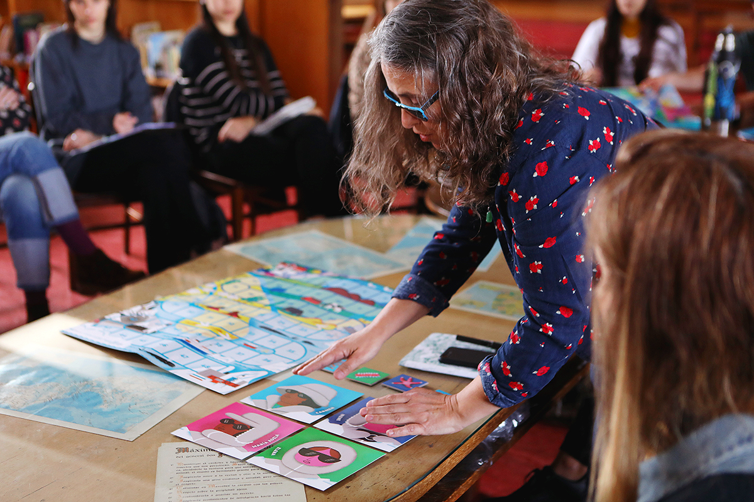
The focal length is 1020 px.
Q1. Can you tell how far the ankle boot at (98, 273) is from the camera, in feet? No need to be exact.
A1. 11

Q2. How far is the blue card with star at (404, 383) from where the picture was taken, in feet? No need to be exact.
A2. 6

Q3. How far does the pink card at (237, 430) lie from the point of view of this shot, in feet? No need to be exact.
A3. 6

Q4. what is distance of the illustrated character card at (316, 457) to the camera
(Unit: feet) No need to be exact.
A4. 5

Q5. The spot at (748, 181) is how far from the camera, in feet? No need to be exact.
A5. 4

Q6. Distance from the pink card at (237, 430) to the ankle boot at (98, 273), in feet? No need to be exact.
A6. 6

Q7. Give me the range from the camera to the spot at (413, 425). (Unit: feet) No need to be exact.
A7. 6

